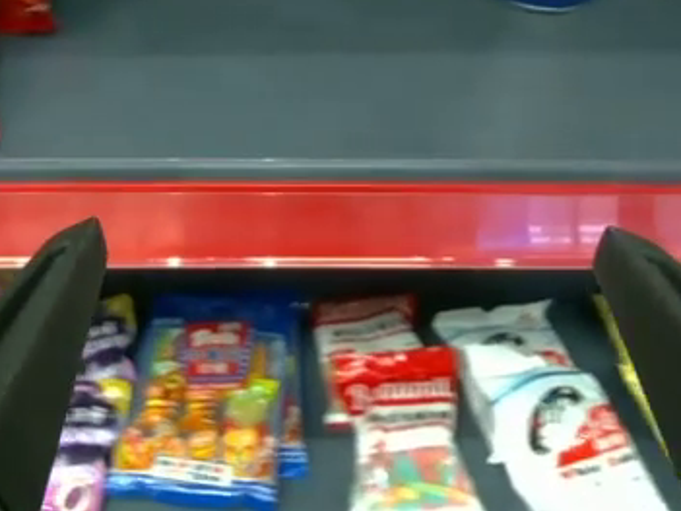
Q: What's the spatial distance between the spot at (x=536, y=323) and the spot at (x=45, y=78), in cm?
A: 57.2cm
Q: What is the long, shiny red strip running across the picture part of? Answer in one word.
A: Shelf
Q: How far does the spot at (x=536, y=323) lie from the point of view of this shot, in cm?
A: 73.4cm
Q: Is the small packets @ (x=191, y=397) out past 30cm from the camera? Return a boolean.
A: true
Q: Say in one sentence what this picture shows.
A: A gripper's two dark fingers frame a row of brightly coloured packets on a shelf, below another shelf with a red edge.
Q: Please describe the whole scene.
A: Several colourful packets lie on a dark surface beneath a grey shelf with a glossy red front edge. They include a blue bag with orange and yellow pictures, red and white bags, and a purple and yellow one. Two dark gripper fingers reach in from the left and right sides.
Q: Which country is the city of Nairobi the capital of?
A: Kenya
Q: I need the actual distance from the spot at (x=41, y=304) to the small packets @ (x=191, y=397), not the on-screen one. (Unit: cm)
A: 54.8cm
